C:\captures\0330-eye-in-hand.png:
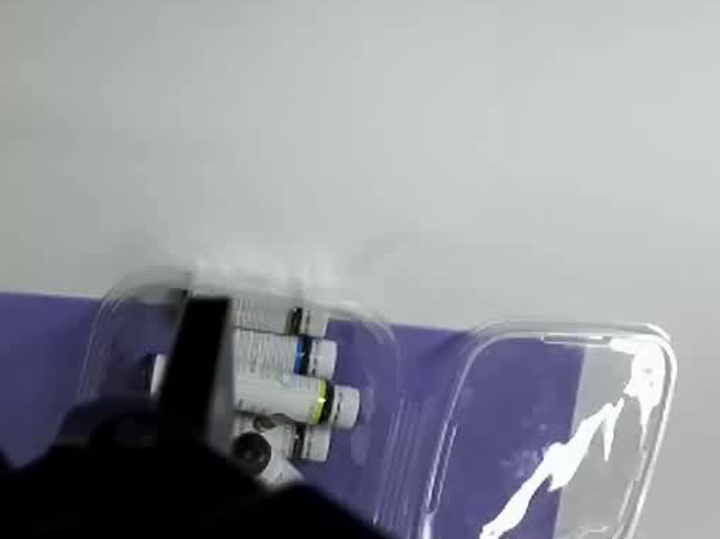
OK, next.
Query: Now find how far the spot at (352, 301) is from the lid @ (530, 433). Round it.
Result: 5 inches
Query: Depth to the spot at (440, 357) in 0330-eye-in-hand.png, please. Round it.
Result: 23 inches
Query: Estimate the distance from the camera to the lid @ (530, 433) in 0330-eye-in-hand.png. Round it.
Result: 24 inches
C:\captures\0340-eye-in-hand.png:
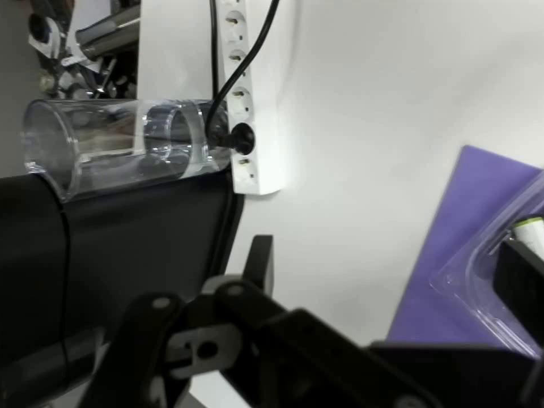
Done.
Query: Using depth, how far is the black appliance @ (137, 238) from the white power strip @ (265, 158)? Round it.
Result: 7 inches
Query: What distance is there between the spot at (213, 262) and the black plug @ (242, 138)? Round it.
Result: 9 inches
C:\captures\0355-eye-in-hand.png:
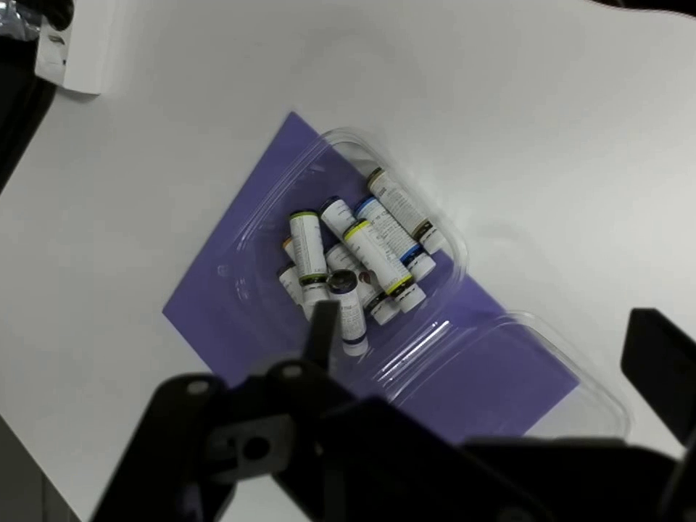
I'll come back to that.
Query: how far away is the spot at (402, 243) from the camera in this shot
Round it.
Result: 16 inches
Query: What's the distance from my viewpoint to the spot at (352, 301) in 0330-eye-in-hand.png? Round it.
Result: 23 inches
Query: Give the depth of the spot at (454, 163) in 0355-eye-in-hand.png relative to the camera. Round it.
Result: 16 inches
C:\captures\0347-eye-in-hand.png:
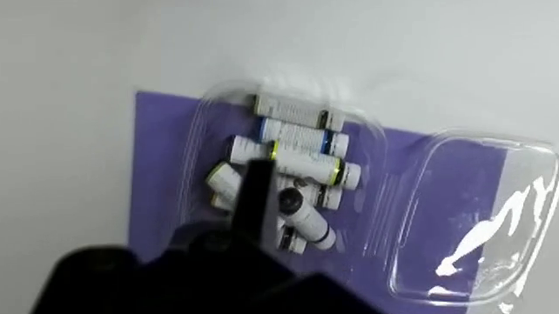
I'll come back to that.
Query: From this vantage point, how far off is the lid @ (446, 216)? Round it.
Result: 23 inches
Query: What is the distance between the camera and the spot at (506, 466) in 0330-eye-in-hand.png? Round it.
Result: 24 inches
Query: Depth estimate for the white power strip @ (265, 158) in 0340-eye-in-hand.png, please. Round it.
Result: 20 inches
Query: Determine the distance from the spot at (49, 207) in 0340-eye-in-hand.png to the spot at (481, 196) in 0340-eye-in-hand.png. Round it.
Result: 17 inches
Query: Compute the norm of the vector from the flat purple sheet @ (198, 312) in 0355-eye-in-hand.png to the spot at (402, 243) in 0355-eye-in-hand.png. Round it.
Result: 10 inches
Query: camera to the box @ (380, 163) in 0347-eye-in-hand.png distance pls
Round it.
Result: 22 inches
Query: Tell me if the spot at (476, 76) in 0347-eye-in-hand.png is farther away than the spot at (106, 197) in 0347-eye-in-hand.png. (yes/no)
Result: no
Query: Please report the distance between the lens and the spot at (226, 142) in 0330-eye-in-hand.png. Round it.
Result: 21 inches
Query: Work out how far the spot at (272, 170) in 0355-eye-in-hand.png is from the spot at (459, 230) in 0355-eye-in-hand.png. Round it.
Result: 7 inches
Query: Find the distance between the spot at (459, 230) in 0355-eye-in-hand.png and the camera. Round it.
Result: 17 inches
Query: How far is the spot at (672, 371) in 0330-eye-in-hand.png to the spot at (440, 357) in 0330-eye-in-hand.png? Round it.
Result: 5 inches
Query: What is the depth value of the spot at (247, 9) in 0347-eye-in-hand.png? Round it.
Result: 21 inches
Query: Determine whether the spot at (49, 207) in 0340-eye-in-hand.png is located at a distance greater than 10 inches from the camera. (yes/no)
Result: yes
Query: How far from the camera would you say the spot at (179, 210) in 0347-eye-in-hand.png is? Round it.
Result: 24 inches
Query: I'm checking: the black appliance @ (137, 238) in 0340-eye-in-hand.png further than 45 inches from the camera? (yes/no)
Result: no
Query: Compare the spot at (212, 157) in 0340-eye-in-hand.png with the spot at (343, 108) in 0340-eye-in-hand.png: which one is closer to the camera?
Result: the spot at (343, 108) in 0340-eye-in-hand.png
